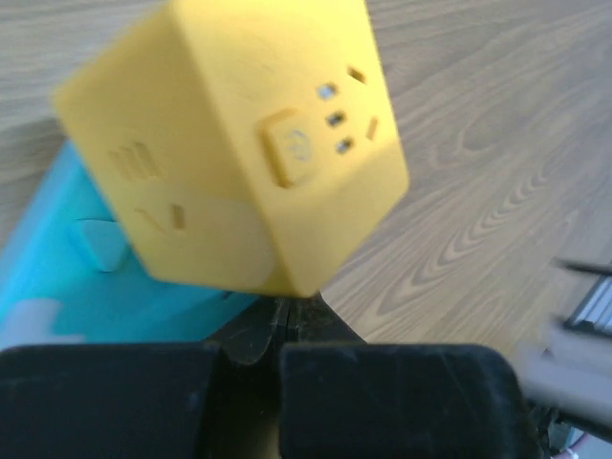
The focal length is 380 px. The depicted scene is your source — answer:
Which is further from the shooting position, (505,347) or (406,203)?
(505,347)

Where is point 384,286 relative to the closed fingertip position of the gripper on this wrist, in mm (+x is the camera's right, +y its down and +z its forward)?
(53, 16, 83)

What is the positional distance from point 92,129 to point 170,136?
24mm

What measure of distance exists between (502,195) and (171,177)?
0.992ft

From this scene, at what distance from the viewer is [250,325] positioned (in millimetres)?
89

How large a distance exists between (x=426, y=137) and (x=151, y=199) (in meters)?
0.203

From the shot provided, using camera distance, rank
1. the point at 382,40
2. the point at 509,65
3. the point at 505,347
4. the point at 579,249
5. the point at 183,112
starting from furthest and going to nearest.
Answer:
the point at 579,249, the point at 505,347, the point at 509,65, the point at 382,40, the point at 183,112

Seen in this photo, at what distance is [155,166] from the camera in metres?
0.073

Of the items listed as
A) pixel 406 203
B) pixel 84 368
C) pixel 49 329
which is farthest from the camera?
pixel 406 203

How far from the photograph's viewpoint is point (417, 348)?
3.4 centimetres

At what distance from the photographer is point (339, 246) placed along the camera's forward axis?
84 mm

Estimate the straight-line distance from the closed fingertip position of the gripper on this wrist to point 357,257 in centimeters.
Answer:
7.4

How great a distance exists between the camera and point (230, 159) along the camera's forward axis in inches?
2.52

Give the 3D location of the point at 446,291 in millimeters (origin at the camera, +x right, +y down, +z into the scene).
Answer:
(101, 41, 274)

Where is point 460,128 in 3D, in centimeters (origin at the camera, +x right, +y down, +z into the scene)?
(10.7, -7.5, 26.2)

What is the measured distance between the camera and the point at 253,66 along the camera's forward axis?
0.064 metres

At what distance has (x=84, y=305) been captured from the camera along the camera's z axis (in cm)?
10.3

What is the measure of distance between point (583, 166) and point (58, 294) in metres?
0.490

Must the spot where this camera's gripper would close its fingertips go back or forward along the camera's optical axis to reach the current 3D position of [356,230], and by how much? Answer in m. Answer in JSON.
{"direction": "back", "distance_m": 0.061}

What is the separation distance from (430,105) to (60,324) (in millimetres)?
229

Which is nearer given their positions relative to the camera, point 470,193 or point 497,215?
point 470,193

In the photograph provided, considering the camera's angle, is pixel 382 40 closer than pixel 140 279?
No

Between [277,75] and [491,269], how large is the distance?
297 millimetres

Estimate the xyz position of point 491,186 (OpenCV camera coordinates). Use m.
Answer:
(0.145, -0.038, 0.295)

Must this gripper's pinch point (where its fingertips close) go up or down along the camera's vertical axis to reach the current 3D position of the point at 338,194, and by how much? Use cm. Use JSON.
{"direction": "up", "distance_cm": 2.5}

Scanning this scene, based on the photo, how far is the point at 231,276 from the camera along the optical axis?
0.264ft

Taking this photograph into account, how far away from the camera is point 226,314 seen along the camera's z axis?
133mm
